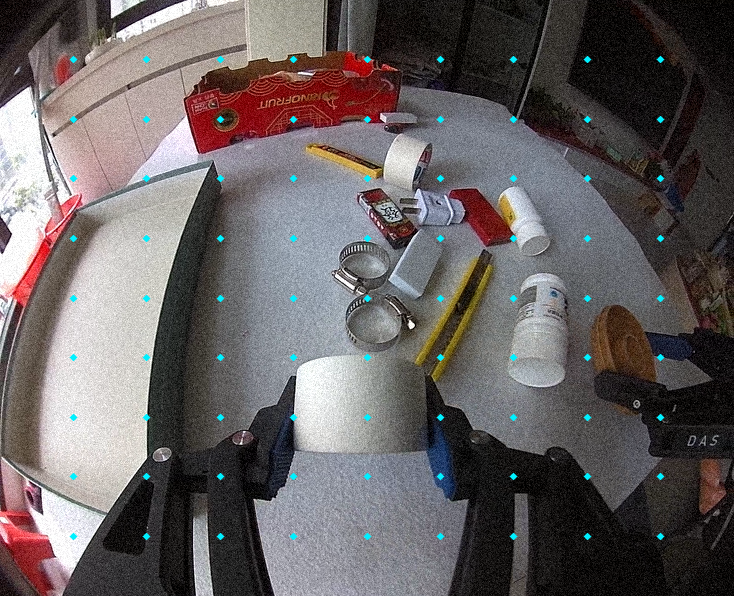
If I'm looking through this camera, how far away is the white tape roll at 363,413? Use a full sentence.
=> The white tape roll at 363,413 lies at roughly 8.0 centimetres from the camera.
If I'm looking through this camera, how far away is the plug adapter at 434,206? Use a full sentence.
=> The range from the camera to the plug adapter at 434,206 is 21.5 centimetres.
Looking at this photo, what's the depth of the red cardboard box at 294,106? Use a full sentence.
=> The distance between the lens and the red cardboard box at 294,106 is 28.5 centimetres.
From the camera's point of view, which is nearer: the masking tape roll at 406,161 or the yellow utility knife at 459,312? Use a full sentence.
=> Of the masking tape roll at 406,161 and the yellow utility knife at 459,312, the lower depth value goes to the yellow utility knife.
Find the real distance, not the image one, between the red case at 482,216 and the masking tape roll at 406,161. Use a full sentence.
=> The red case at 482,216 and the masking tape roll at 406,161 are 8.3 centimetres apart.
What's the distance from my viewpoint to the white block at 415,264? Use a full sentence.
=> From where the picture was taken, the white block at 415,264 is about 18.7 centimetres away.
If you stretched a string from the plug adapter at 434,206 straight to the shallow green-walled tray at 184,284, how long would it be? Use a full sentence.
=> The estimated distance from the shallow green-walled tray at 184,284 to the plug adapter at 434,206 is 19.8 centimetres.
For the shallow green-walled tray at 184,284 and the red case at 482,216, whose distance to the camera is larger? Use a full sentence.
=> Of the shallow green-walled tray at 184,284 and the red case at 482,216, the one with the larger depth is the red case.
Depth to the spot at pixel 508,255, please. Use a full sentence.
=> Along the camera's viewing axis, the spot at pixel 508,255 is 21.9 centimetres out.
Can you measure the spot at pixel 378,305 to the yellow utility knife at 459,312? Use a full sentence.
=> The Euclidean distance from the spot at pixel 378,305 to the yellow utility knife at 459,312 measures 5.4 centimetres.
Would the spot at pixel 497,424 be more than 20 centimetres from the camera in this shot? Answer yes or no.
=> no
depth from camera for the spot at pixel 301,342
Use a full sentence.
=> The camera sees the spot at pixel 301,342 at a depth of 16.7 centimetres.
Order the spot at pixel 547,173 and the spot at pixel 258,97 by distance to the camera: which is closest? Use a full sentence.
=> Depth-wise, of the spot at pixel 547,173 and the spot at pixel 258,97, the nearer is the spot at pixel 258,97.
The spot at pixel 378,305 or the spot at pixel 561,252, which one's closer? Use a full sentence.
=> When the spot at pixel 561,252 and the spot at pixel 378,305 are compared by distance to the camera, the closer is the spot at pixel 378,305.
